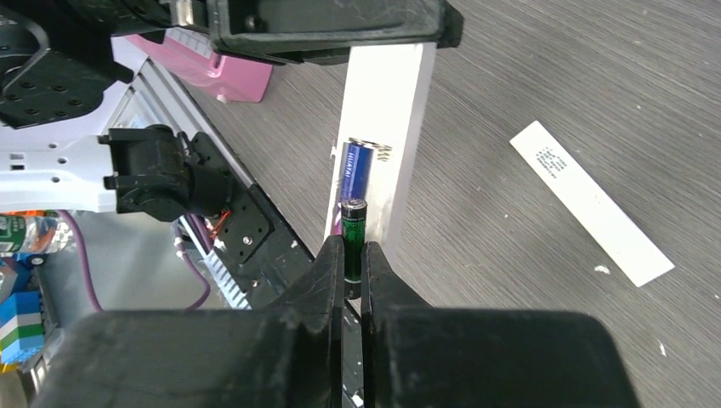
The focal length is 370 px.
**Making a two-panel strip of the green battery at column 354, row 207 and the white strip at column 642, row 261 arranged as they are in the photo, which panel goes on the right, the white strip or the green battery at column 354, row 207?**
The white strip

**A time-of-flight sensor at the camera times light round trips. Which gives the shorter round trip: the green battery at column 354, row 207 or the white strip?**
The green battery

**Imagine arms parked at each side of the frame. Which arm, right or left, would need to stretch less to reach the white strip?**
Right

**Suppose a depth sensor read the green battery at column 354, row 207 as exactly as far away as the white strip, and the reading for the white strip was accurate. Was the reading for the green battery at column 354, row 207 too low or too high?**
Too high

